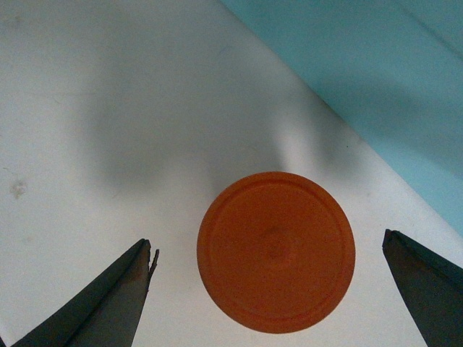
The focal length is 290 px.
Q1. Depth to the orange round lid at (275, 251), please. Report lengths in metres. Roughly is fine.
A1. ~0.08 m.

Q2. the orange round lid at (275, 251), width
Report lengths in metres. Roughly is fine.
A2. ~0.05 m.

